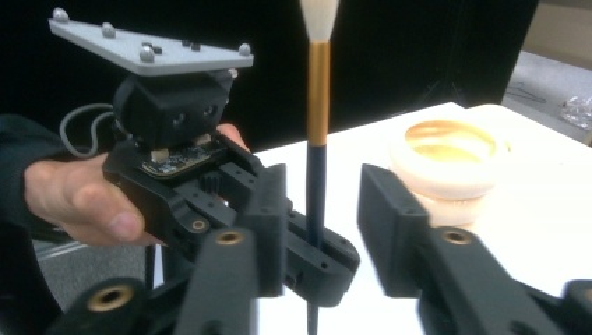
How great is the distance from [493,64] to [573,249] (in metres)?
1.149

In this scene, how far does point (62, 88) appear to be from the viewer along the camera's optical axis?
74.1 centimetres

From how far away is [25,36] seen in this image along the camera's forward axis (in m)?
0.667

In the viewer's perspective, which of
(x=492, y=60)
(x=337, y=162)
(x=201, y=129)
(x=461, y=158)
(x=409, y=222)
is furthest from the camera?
(x=492, y=60)

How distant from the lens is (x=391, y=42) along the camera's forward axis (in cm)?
101.4

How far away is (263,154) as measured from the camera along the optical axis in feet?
1.452

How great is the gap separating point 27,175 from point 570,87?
2532 millimetres

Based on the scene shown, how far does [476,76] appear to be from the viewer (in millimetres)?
1207

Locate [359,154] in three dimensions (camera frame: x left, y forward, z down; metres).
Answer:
(-0.090, 0.426, -0.018)

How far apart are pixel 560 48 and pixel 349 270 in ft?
5.895

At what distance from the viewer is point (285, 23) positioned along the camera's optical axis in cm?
81.8

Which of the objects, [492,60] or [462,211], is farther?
[492,60]

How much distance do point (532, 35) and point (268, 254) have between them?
190.9cm

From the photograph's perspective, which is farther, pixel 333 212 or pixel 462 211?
pixel 333 212

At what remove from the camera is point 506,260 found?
27.9 cm

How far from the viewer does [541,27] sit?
4.627 ft

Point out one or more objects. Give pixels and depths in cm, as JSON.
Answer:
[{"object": "slim dark-handled paintbrush", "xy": [316, 182], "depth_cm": 11.5}, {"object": "dark-handled brush", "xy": [317, 90], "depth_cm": 9.5}]

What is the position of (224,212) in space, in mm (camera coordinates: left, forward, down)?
(33, 139, 21)
